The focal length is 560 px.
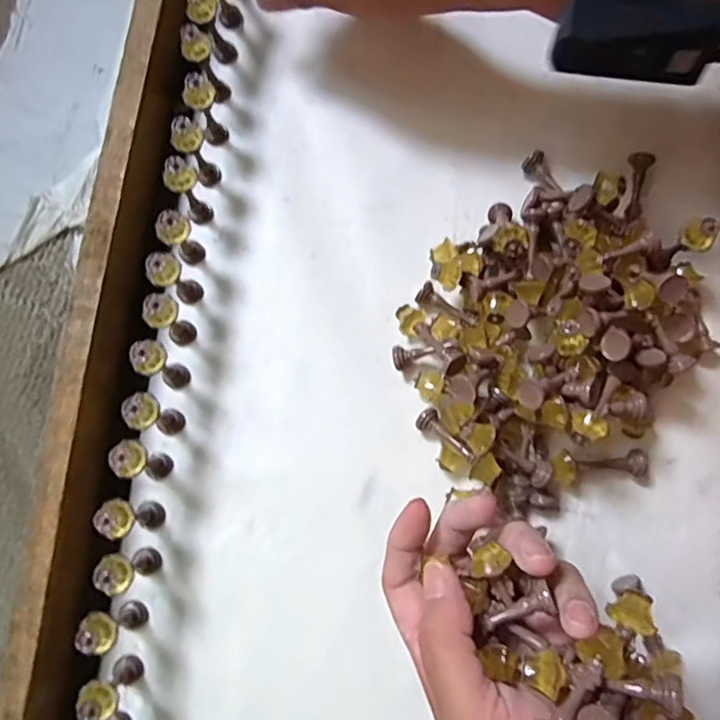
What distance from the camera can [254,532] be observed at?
31.8 cm

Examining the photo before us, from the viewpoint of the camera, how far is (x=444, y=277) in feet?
1.043

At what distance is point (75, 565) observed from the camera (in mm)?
305

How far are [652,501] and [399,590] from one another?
16.4 cm

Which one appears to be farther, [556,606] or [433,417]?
[433,417]

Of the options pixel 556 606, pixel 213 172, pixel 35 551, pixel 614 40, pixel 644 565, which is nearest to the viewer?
pixel 556 606

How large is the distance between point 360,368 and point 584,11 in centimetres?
20.8

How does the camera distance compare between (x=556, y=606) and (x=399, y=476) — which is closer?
(x=556, y=606)

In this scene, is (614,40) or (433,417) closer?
(614,40)

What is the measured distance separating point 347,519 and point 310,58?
30.0cm

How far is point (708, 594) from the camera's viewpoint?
12.11 inches

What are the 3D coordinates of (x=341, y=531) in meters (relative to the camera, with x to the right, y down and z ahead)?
(-0.010, 0.097, 0.316)

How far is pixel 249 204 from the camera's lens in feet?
1.184

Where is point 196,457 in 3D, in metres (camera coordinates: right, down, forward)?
(-0.096, 0.057, 0.329)

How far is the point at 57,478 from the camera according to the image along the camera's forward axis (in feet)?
0.947

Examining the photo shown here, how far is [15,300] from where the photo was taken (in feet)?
1.186

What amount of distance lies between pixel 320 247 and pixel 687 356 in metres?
0.217

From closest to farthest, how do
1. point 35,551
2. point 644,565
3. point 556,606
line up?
point 556,606
point 35,551
point 644,565

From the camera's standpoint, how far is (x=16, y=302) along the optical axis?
0.361 meters

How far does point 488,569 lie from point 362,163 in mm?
255

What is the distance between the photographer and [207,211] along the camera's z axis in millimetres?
356

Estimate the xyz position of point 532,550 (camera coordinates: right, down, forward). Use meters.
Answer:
(0.070, 0.078, 0.228)

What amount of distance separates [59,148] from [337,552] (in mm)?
324
